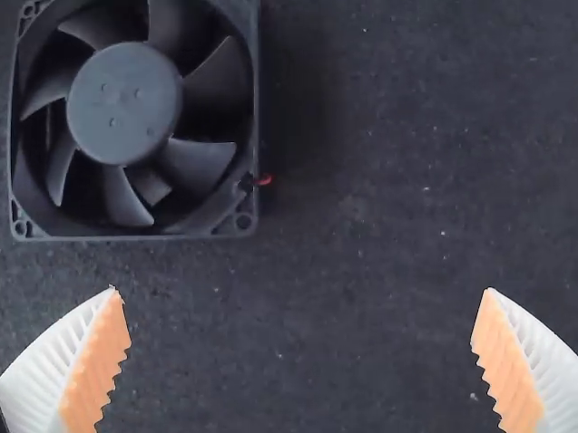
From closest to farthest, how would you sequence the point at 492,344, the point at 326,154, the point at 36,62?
the point at 492,344 → the point at 36,62 → the point at 326,154

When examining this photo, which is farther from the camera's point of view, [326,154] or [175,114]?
[326,154]

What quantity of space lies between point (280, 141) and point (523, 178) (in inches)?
4.08

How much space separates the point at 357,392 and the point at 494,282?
0.249 feet

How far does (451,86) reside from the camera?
187 millimetres

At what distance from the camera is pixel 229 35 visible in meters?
0.156

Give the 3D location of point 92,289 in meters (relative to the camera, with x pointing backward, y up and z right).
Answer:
(-0.194, -0.030, -0.083)

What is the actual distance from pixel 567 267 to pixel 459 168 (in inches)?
2.92

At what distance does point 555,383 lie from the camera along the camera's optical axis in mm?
90

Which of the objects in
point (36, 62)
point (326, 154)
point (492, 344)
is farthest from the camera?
point (326, 154)

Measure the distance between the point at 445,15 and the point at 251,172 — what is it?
0.108 metres

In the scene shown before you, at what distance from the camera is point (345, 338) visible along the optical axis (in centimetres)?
19.9

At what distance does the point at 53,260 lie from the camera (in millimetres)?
192

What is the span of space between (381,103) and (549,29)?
0.309 ft

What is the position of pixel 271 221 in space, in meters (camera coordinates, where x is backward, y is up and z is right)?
(-0.192, -0.002, -0.007)

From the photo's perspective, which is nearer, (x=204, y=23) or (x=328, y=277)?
(x=204, y=23)

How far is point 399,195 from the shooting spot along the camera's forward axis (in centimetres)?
19.2

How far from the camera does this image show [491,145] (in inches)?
7.50

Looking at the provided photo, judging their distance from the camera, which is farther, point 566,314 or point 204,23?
point 566,314

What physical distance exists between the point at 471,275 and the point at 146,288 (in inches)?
5.29

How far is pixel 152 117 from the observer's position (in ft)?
0.510

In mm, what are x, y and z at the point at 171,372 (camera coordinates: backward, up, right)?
(-199, -67, -50)

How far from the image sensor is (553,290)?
199mm
